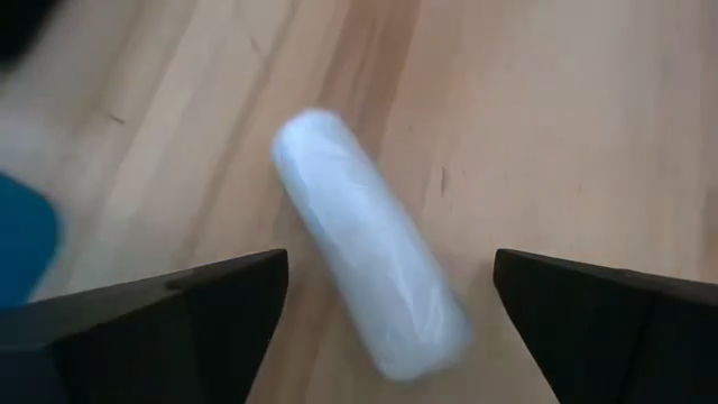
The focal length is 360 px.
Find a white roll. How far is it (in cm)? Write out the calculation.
Location: (371, 279)
Edges: (298, 115), (437, 369)
Size in pixels = sqrt((437 - 298)^2 + (369 - 115)^2) = 290 px
Real size: about 7.9 cm
Depth = focal length * real size / size in pixels = 360 * 7.9 / 290 = 9.8 cm
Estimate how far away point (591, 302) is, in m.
0.07
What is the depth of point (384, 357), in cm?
9.2
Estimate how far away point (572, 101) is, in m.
0.13
